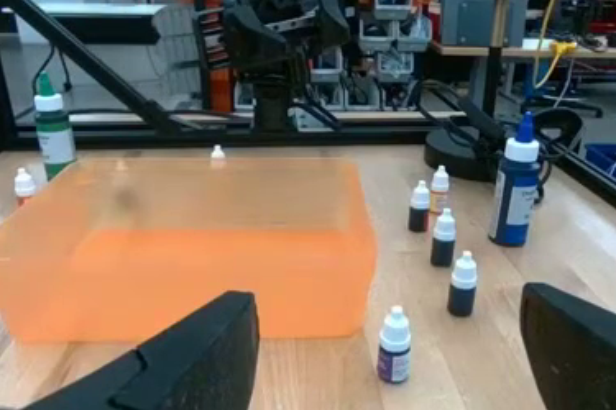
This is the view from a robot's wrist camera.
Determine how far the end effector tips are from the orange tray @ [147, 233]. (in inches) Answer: 16 inches
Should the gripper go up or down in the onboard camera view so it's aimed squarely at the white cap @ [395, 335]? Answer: down
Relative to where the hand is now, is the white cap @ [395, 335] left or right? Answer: right
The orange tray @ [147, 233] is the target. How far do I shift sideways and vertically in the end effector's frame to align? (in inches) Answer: 7 inches to the left, then 5 inches down
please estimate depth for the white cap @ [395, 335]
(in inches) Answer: 12 inches
